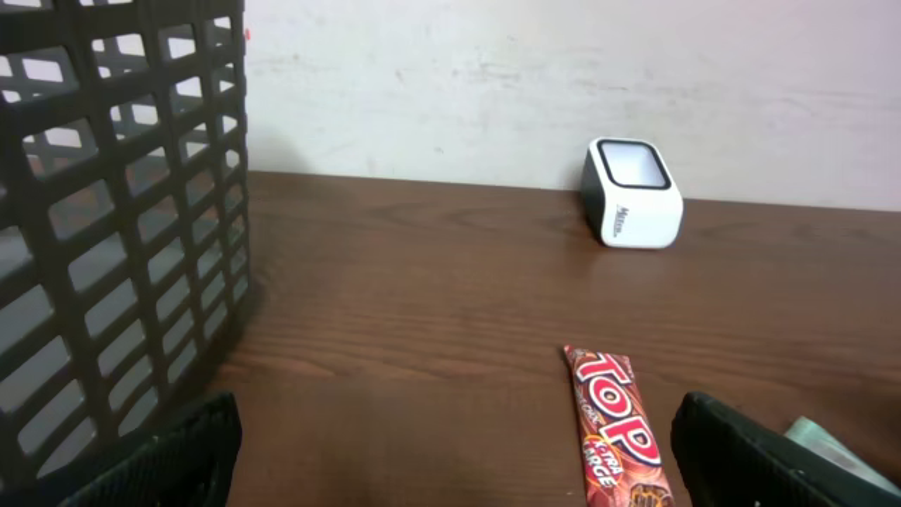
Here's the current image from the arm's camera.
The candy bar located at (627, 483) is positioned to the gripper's right.
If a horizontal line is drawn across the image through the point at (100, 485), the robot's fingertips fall above it.
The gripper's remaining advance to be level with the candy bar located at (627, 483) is 0.10 meters.
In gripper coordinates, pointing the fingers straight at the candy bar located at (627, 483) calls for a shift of 0.10 meters right and 0.15 meters down.
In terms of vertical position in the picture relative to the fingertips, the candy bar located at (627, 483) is further down.
